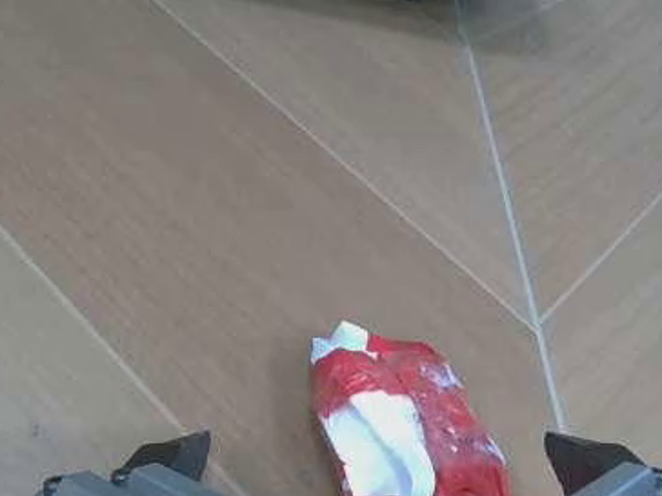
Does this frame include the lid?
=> No.
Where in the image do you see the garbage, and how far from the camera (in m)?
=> [402, 435], 0.225 meters
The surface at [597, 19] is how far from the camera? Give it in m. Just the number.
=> 0.530
